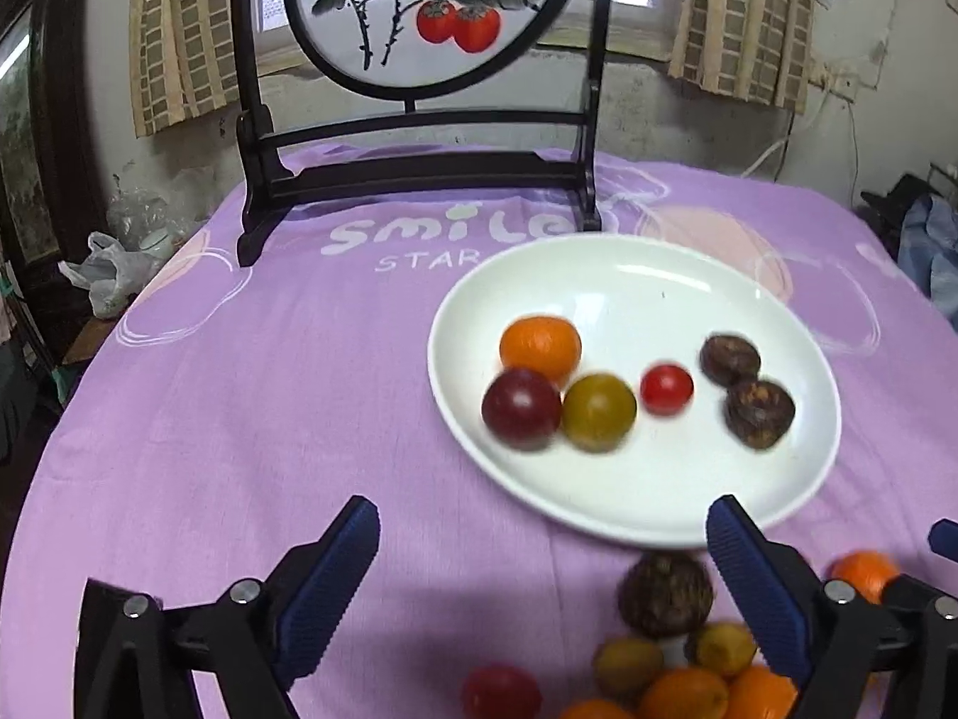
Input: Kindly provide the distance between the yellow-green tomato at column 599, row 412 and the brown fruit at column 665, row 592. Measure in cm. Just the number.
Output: 8.9
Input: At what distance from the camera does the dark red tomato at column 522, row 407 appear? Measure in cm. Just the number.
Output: 20.2
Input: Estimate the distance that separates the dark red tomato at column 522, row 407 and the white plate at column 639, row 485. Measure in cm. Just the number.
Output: 7.2
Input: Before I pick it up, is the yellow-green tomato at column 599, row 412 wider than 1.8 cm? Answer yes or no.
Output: yes
